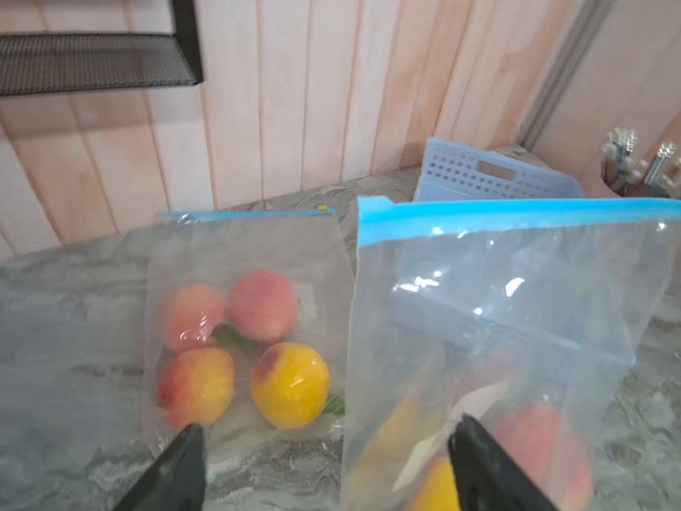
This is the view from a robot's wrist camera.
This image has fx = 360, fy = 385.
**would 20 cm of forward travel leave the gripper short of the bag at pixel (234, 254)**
yes

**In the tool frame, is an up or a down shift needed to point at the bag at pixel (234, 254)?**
down

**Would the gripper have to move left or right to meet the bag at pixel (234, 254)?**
left

